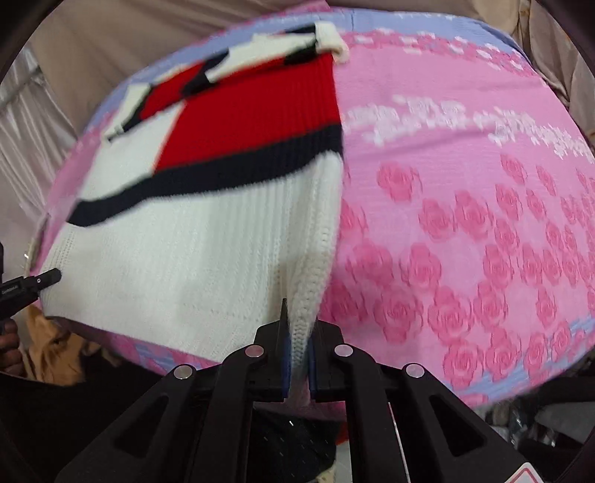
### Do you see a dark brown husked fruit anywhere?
no

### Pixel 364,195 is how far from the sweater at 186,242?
13.9 centimeters

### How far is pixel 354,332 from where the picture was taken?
12.2 centimeters

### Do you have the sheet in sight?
yes

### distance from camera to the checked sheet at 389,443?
I don't see a checked sheet.

